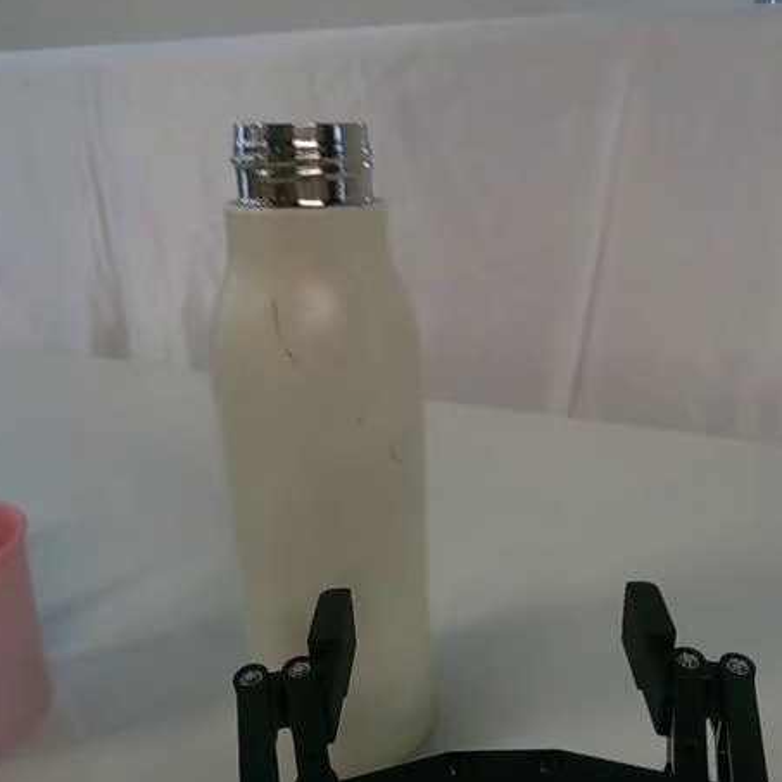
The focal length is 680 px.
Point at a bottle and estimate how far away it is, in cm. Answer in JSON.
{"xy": [316, 385], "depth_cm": 18.9}
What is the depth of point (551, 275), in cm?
57.6
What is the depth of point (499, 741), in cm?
26.1
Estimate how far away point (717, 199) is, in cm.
51.7
